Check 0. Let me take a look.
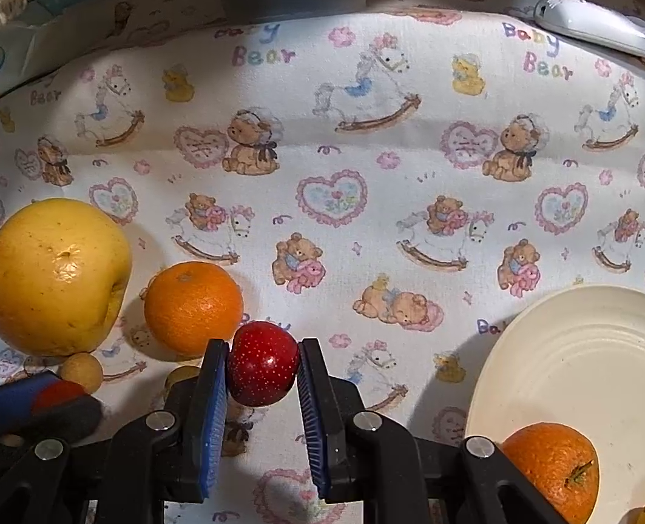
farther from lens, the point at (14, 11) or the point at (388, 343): the point at (388, 343)
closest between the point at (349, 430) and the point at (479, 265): the point at (349, 430)
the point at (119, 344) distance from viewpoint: 18.7 cm
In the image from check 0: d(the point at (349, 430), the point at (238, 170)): 14.3 cm
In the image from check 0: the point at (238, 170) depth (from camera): 18.3 cm
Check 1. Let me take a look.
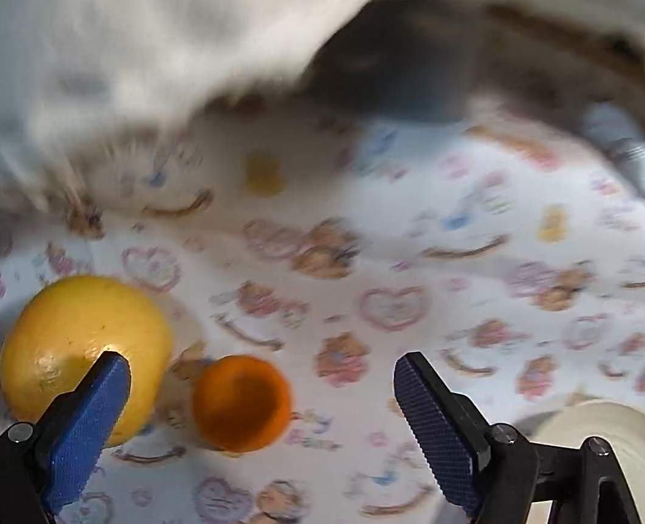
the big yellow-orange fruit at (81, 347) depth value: 12.0 cm
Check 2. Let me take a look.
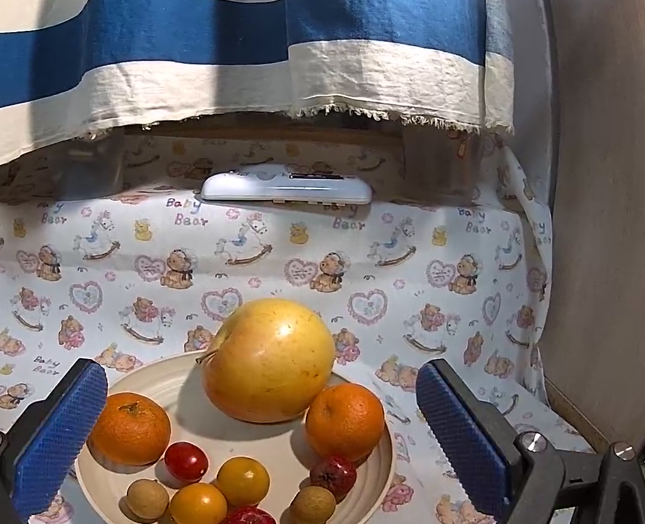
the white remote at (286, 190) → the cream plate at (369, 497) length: 22.5 cm
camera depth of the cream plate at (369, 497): 17.5 cm
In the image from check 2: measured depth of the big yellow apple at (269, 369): 21.5 cm
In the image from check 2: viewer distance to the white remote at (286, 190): 29.0 cm
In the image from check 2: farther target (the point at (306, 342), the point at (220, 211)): the point at (220, 211)
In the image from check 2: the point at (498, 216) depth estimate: 34.3 cm
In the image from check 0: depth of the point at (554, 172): 16.7 cm
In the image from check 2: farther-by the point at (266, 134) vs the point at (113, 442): 25.1 cm
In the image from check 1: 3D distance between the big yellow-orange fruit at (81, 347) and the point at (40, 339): 1.8 cm
